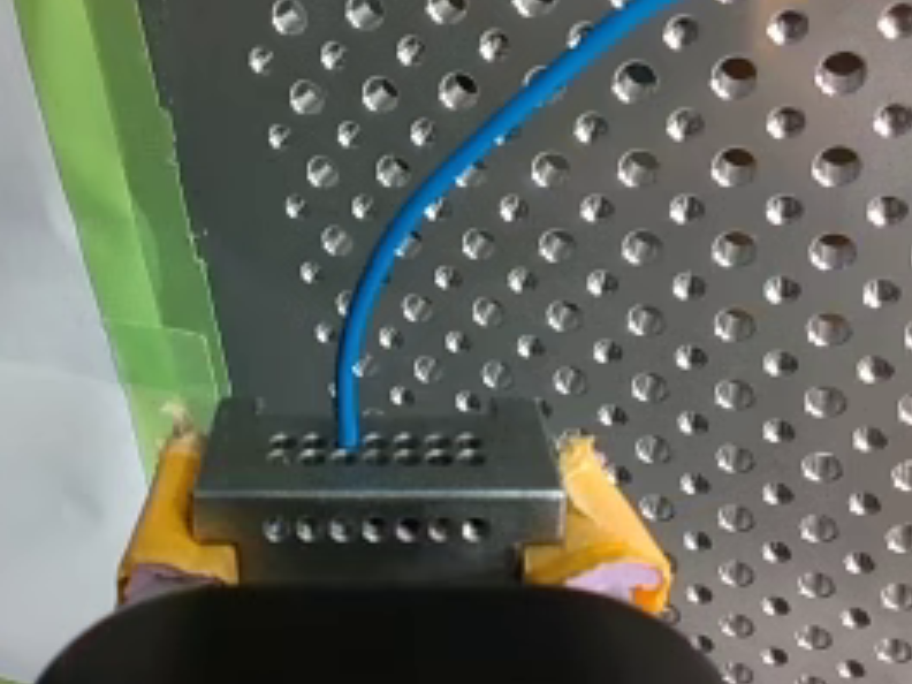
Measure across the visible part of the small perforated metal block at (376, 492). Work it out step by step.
Actual size ≈ 3.9 cm
Opposite edges: (195, 492), (561, 492)
Size in the image = 561 − 195 = 366 px
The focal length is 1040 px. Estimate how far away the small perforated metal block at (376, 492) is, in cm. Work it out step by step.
Depth = focal length × actual size ÷ size in the image = 1040 × 3.9 ÷ 366 = 11.1 cm
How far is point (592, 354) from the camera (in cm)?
26.7
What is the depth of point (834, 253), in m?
0.230
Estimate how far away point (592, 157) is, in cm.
23.8
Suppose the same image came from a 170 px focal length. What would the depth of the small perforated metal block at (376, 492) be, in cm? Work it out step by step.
Depth = focal length × actual size ÷ size in the image = 170 × 3.9 ÷ 366 = 1.8 cm
